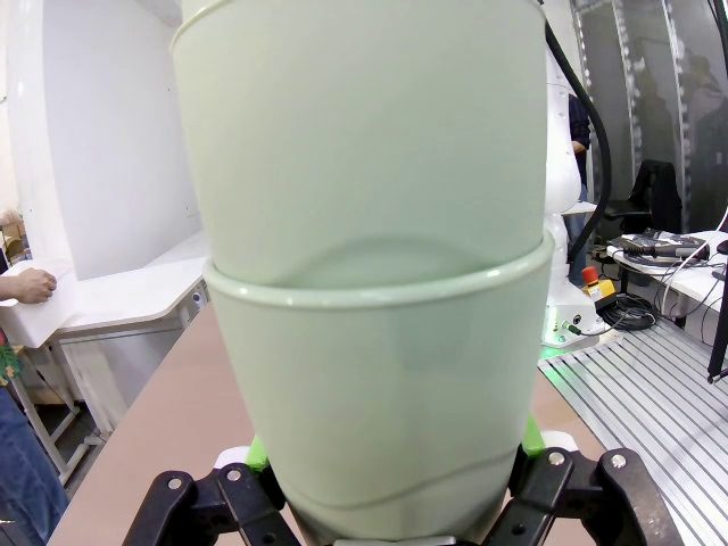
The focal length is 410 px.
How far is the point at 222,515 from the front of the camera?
88mm

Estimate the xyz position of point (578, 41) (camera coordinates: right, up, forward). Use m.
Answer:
(2.138, 2.648, 3.332)

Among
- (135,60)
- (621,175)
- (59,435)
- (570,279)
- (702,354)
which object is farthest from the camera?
(621,175)

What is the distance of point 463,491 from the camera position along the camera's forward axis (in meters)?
0.09

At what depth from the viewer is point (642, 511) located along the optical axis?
67 mm

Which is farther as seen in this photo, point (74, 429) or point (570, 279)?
point (74, 429)

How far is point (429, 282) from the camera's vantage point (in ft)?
0.22

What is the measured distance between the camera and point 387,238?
64mm

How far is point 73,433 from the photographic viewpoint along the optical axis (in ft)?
6.15

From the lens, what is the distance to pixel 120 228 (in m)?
2.06

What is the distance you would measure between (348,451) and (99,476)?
1.660 feet

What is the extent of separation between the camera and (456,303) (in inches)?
2.65

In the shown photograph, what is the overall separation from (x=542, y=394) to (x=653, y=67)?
361.4 cm

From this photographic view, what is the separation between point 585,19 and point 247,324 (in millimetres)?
4668

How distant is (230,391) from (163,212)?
2567 millimetres

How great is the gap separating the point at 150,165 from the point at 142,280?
63.78 inches

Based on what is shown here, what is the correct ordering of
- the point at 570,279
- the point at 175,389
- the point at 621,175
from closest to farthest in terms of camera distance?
1. the point at 175,389
2. the point at 570,279
3. the point at 621,175

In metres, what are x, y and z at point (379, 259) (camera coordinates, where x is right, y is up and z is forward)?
(0.001, 0.006, 0.065)

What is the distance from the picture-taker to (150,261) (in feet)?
7.88

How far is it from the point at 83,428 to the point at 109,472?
2125mm

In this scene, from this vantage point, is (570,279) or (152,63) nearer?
(570,279)

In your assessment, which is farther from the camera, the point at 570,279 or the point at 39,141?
the point at 39,141

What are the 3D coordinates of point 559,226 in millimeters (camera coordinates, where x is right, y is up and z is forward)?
(375, 139, 765)
